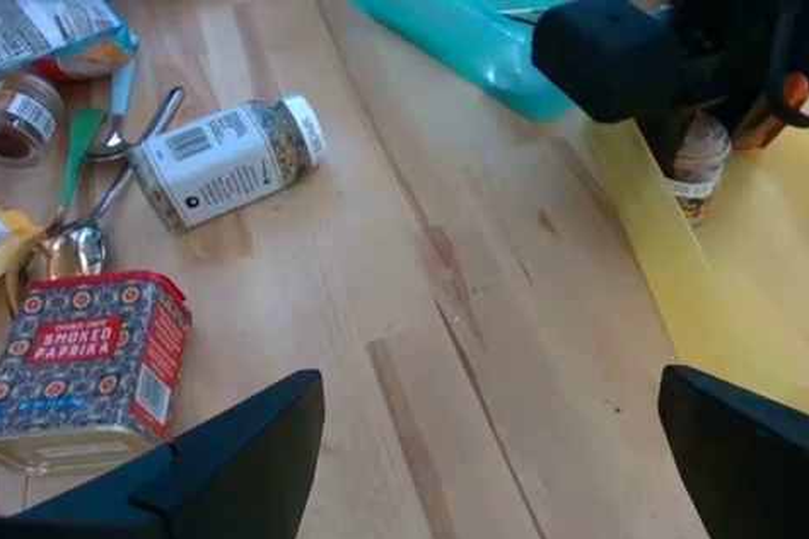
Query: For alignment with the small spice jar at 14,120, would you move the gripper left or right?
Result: Left.
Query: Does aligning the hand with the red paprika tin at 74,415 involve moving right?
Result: No.
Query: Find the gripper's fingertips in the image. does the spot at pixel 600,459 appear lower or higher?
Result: Lower.
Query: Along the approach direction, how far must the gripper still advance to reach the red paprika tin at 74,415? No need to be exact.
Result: 10 cm.
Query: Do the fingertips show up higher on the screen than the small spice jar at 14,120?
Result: No.
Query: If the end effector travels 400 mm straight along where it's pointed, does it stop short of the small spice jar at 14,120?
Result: No.
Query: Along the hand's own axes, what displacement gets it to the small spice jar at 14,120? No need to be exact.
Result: 28 cm to the left, 4 cm up and 26 cm forward.
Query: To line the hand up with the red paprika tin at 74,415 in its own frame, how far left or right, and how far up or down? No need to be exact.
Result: 16 cm to the left and 6 cm down.
